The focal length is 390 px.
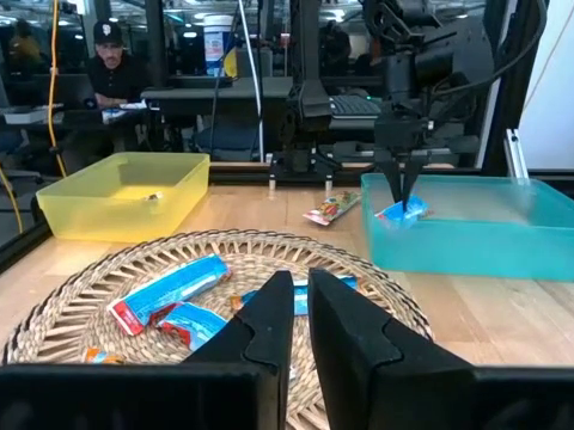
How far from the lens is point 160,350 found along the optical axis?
32.2 centimetres

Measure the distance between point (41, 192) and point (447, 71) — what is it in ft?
1.798

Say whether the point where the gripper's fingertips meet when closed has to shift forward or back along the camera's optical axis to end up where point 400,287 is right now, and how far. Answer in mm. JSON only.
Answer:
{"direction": "forward", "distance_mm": 314}

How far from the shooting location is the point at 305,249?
50.2 cm

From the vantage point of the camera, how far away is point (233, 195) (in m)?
0.715

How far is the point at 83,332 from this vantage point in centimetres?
34.3

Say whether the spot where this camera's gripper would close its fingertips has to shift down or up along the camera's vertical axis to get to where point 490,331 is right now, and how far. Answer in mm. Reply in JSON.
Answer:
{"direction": "down", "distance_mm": 89}

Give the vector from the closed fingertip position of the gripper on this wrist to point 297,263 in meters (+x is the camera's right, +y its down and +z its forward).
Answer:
(0.008, 0.039, 0.360)

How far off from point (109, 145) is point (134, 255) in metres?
2.150

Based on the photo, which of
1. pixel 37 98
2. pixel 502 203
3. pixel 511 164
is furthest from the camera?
pixel 37 98

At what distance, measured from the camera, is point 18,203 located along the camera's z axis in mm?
3005

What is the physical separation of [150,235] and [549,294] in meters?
0.486

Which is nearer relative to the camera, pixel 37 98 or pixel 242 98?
pixel 242 98

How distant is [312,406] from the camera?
27.9 centimetres

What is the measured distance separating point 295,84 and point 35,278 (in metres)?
0.529

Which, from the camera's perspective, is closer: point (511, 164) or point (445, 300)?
point (445, 300)

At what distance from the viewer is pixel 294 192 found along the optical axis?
0.735m

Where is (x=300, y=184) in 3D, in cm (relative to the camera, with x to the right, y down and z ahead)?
(2.6, -6.0, 77.0)

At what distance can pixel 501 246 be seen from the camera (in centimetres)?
44.1

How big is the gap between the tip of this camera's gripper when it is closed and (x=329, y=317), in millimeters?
29

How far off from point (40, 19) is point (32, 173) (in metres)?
1.308

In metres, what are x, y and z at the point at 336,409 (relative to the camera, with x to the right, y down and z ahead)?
(0.010, 0.039, 0.078)

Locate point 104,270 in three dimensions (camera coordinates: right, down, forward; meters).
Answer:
(-0.215, 0.065, 0.440)

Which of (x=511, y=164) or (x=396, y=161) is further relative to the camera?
(x=511, y=164)

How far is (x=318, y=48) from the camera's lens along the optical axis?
0.700 meters

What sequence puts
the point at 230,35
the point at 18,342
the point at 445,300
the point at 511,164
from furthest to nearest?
1. the point at 230,35
2. the point at 511,164
3. the point at 445,300
4. the point at 18,342

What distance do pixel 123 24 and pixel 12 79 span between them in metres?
1.188
